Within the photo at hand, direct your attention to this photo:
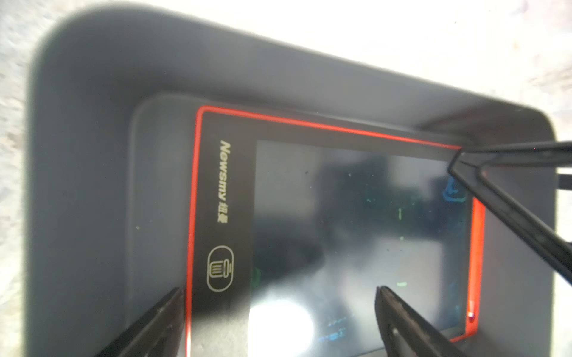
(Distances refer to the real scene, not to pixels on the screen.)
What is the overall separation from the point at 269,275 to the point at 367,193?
0.277 ft

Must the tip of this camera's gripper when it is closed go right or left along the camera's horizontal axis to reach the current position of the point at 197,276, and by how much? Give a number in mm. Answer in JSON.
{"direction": "left", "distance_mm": 46}

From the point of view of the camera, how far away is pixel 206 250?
0.365ft

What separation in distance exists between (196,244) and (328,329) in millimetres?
99

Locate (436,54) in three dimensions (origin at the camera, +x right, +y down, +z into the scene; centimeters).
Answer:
(12.2, -9.4, 15.7)

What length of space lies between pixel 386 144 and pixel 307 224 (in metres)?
0.08

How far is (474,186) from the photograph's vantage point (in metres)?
0.10

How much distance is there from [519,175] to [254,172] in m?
0.12

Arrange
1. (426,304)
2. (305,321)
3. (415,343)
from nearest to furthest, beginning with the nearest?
(415,343)
(305,321)
(426,304)

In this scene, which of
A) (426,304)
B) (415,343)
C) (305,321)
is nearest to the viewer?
(415,343)

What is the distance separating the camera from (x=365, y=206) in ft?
0.46

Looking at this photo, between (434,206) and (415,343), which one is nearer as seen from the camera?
(415,343)

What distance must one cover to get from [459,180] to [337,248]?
0.08 m

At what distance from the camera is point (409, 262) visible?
0.496 ft

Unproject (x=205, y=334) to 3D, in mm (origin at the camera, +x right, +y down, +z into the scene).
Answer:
(-41, 77, 108)

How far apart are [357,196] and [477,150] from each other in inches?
2.61

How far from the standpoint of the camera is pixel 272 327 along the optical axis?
0.398ft

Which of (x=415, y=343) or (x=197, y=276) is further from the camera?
(x=197, y=276)

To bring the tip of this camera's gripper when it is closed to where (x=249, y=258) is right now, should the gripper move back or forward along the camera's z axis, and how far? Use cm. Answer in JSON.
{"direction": "forward", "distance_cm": 2.5}

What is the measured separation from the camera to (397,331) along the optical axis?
77 millimetres

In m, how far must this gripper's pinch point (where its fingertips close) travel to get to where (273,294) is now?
0.03

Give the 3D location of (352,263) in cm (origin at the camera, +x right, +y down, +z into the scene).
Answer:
(4.9, 5.3, 13.9)

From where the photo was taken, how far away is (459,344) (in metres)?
0.17

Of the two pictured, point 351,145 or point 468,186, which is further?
point 351,145

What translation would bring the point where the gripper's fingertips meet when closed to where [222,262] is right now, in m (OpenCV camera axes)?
(-0.034, -0.007, 0.019)

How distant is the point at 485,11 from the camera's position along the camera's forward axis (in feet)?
0.58

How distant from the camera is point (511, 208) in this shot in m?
0.09
